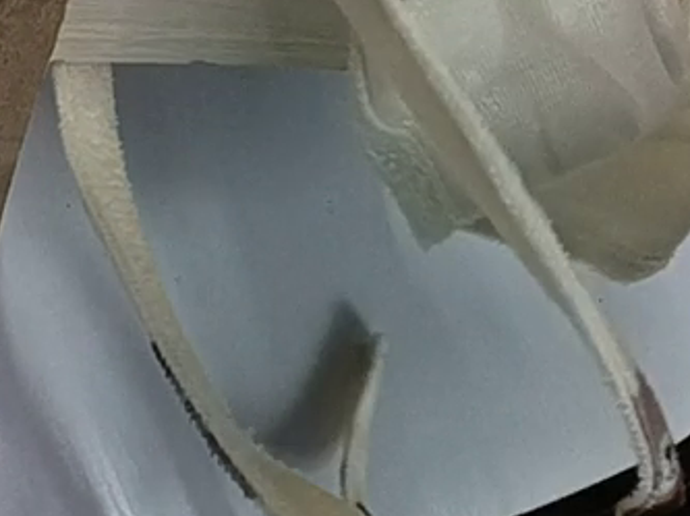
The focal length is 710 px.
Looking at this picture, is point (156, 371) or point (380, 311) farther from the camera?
point (380, 311)

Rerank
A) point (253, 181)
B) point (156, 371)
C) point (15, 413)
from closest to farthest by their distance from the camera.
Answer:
point (15, 413), point (156, 371), point (253, 181)

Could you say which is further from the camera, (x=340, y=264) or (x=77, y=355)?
(x=340, y=264)

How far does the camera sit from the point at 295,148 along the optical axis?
21.9cm

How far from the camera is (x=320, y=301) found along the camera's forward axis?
0.685ft

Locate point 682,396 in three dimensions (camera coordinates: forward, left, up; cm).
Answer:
(29.5, -15.5, -6.4)

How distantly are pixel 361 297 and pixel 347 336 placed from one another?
14mm

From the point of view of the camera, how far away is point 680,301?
31.3cm

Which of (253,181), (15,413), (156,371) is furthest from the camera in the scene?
(253,181)

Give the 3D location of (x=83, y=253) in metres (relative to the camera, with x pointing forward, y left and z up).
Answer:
(0.175, 0.068, 0.001)

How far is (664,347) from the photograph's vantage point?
0.296 m

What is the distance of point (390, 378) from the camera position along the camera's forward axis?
214mm

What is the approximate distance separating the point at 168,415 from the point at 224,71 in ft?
0.346

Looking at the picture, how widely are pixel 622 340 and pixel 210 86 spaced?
0.638 feet

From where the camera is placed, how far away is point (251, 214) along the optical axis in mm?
204

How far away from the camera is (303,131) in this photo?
0.729ft

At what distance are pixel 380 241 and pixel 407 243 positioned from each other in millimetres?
11

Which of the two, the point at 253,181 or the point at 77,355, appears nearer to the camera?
the point at 77,355

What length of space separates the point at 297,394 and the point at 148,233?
61 millimetres

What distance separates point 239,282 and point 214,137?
0.044 meters

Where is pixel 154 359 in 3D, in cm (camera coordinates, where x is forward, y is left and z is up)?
(17.7, 4.9, -2.6)

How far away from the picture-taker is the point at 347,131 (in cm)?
23.0

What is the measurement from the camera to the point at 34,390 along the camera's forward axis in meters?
0.159
